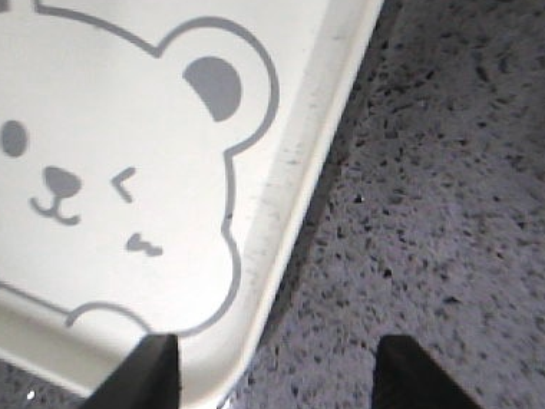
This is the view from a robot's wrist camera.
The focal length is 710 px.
Seen from the camera, the point at column 92, row 155 lies at a depth of twenty centimetres.
The point at column 112, row 33 appears at a camera distance of nineteen centimetres.
From the viewpoint of this photo, the point at column 5, row 55 is twenty centimetres away.
The camera's distance to the point at column 405, row 204 comes out to eighteen centimetres.
